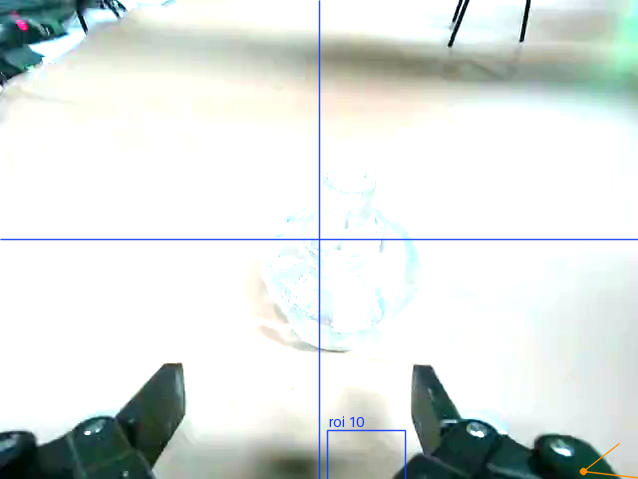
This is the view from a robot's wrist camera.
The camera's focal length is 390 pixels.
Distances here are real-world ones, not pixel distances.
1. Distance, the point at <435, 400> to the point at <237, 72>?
42.3 cm
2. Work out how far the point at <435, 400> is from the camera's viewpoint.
11.2 cm
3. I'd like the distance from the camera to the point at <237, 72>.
43.6 cm
